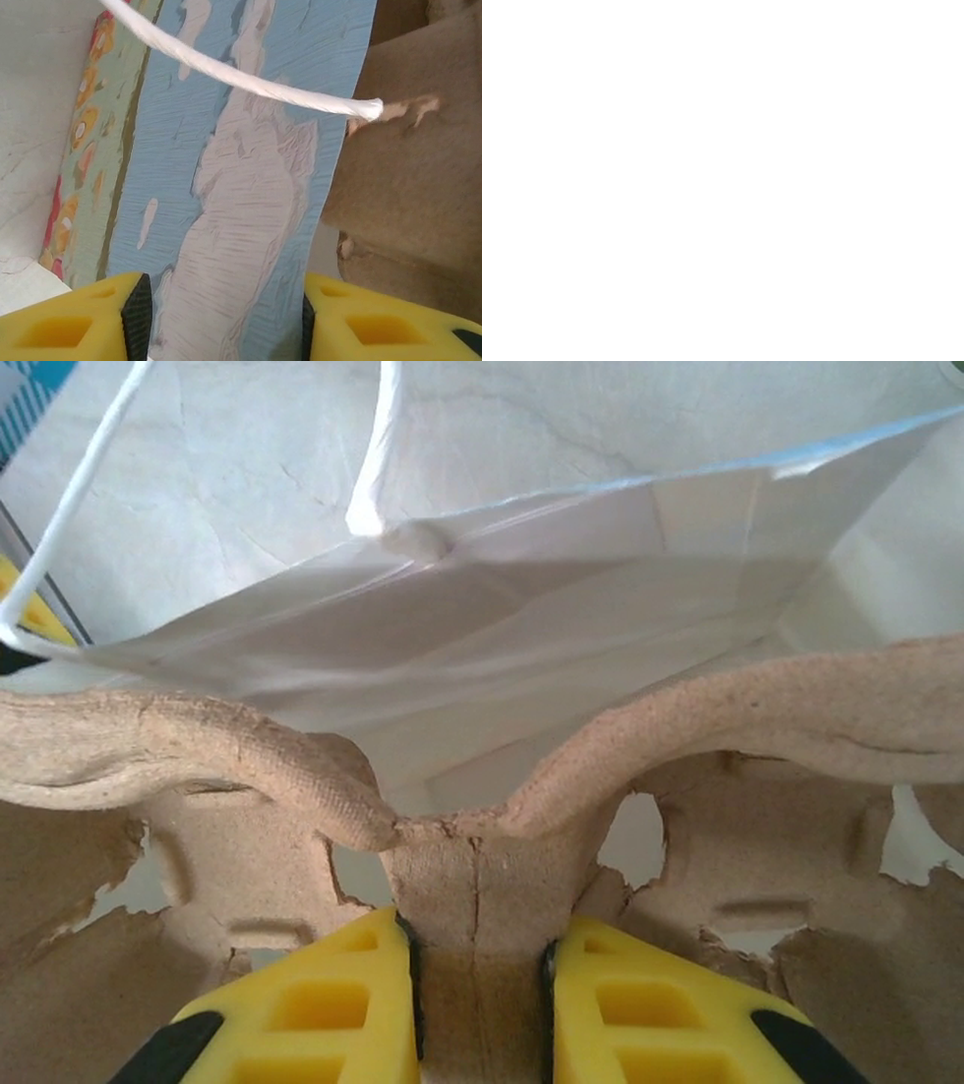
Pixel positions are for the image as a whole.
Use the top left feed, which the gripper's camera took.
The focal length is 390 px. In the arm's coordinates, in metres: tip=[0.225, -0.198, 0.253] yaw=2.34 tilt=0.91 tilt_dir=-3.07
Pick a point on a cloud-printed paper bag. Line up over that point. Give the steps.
Cloud-printed paper bag: at (239, 163)
Spot straight below the gripper: (2, 249)
Gap right in the picture ≈ 0.012 m
Gap up in the picture ≈ 0.032 m
Picture right, in the arm's axes = (cos(yaw), sin(yaw)) = (cos(2.34), sin(2.34)) = (-0.696, 0.718)
Picture up, in the arm's axes = (-sin(yaw), cos(yaw)) = (-0.718, -0.696)
Move = gap right × picture right + gap up × picture up = 0.012 × (-0.696, 0.718) + 0.032 × (-0.718, -0.696) = (-0.031, -0.014) m
Goal = tip + move = (0.225, -0.198) + (-0.031, -0.014) = (0.194, -0.212) m
Length of the move = √((-0.031)² + (-0.014)²) = 0.034 m
Lined up to begin with (within 0.02 m)? 0.034 ≥ 0.02, so no
